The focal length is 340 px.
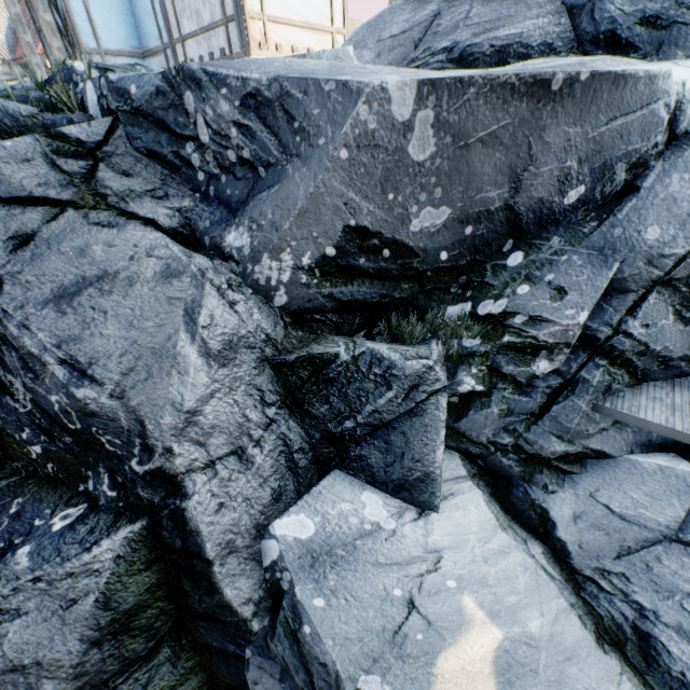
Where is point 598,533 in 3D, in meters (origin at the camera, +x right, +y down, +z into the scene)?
(3.02, 2.24, 4.11)

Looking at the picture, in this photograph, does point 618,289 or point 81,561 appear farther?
point 618,289

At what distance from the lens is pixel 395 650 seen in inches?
111

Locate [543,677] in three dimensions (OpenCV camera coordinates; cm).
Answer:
(183, 307, 318)

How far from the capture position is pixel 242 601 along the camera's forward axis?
305cm

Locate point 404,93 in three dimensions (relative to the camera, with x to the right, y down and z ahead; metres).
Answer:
(0.45, -1.89, 2.59)

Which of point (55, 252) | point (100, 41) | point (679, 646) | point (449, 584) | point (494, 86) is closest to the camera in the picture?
point (494, 86)

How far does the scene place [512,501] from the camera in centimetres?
441

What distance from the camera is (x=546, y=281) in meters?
3.44

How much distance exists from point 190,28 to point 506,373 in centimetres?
1005

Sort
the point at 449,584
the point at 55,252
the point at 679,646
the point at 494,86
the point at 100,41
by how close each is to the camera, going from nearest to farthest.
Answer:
the point at 494,86 → the point at 55,252 → the point at 449,584 → the point at 679,646 → the point at 100,41

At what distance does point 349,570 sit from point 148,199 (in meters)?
3.77

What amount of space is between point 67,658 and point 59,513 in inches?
43.2

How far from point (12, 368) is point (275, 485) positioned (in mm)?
2526

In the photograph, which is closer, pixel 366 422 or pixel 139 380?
pixel 139 380

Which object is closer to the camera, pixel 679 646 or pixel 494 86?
pixel 494 86

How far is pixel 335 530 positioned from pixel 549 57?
5.50 m

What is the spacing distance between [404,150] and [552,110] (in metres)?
1.27

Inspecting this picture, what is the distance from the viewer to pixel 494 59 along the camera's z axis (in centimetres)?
410

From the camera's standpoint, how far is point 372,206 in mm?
3080

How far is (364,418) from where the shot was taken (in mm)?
3496

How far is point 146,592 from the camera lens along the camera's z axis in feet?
10.2

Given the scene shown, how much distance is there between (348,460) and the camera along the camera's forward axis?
3668 millimetres
